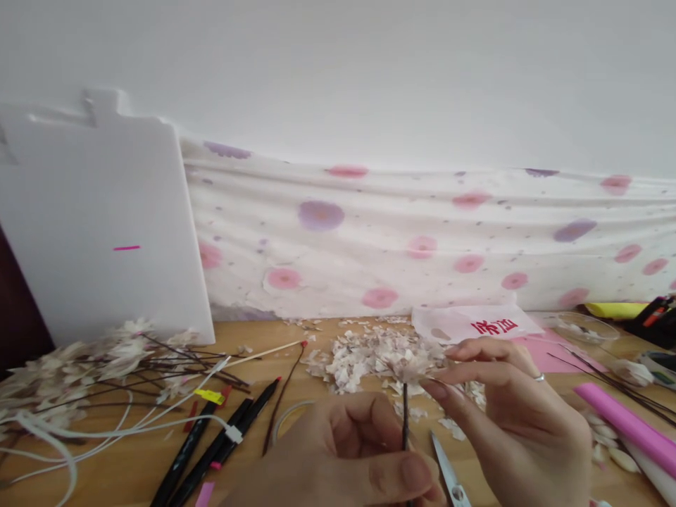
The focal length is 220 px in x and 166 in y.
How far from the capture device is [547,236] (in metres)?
0.51

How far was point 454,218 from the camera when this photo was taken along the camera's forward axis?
0.47 m

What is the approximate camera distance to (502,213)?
1.547ft

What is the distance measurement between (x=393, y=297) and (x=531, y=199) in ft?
1.45

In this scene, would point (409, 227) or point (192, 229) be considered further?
point (409, 227)

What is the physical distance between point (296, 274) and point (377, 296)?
224 mm

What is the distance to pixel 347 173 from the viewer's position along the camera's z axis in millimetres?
415

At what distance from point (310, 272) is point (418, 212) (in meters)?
0.30

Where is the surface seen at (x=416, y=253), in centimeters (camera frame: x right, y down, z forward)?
(19.0, -0.1, 51.6)

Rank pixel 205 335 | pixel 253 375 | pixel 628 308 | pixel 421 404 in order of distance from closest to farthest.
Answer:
pixel 421 404 → pixel 253 375 → pixel 205 335 → pixel 628 308

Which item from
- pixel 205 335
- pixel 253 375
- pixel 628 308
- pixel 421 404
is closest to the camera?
pixel 421 404

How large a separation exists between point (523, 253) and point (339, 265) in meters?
0.47

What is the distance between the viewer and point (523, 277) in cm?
57.6

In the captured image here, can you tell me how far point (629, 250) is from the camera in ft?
1.75

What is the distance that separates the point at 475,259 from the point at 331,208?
0.40 metres

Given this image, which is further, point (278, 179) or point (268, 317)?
point (268, 317)

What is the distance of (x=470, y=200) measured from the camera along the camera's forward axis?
1.481 feet

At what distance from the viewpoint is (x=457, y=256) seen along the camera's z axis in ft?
1.73

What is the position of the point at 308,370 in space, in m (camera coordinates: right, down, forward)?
(-0.053, 0.293, 0.427)

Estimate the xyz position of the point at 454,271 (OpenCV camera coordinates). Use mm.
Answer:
(307, 63, 554)

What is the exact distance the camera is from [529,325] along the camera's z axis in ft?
1.75

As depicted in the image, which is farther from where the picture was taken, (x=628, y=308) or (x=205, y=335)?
(x=628, y=308)

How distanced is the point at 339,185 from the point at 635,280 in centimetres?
101.0
